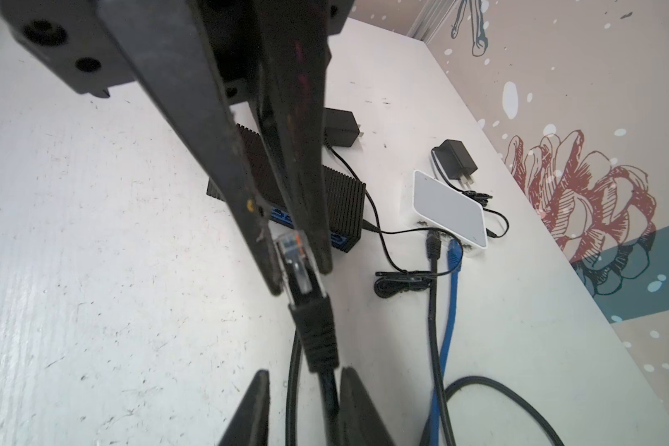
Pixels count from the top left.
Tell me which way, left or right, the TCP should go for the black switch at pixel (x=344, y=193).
right
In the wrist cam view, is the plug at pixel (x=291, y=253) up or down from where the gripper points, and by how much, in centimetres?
up by 4.0 centimeters
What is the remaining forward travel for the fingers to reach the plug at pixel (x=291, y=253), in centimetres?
1.2 centimeters
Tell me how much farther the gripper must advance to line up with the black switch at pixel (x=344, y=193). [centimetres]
19.1 centimeters
